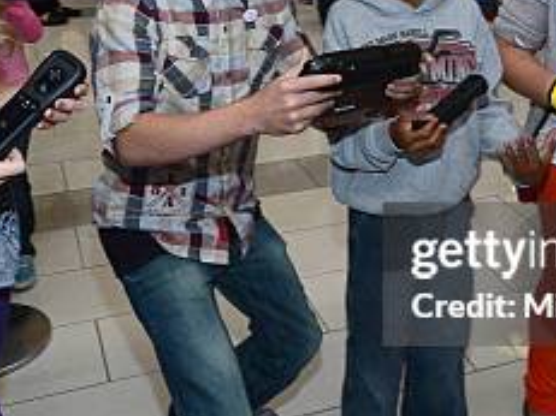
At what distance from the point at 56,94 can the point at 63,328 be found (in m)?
1.85

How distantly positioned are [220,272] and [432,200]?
47cm

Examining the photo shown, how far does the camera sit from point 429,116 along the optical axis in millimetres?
1677

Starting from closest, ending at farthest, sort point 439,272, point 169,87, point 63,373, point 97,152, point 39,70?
point 39,70 → point 169,87 → point 439,272 → point 63,373 → point 97,152

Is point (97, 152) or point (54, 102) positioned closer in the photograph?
point (54, 102)

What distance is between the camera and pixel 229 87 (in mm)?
1614

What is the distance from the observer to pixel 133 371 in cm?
271

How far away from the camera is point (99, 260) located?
3315 mm

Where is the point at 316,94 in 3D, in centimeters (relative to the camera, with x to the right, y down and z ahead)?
(6, -19, 141)

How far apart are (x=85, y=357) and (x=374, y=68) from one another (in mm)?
1640

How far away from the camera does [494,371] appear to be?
2.74 meters

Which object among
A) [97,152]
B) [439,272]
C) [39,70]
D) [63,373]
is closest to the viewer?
[39,70]

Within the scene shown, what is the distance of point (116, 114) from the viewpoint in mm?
1463

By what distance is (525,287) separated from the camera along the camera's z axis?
10.4 feet

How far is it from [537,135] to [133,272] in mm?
1041

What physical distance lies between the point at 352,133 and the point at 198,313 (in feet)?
1.62

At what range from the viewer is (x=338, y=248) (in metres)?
3.39

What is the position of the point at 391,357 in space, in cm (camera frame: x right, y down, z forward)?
(25, 33, 203)

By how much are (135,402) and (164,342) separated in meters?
1.02

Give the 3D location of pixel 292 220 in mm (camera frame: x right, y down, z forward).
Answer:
(58, 43, 3626)

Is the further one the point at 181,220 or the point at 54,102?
the point at 181,220

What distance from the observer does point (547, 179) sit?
7.01 feet

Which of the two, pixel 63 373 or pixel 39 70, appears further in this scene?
pixel 63 373
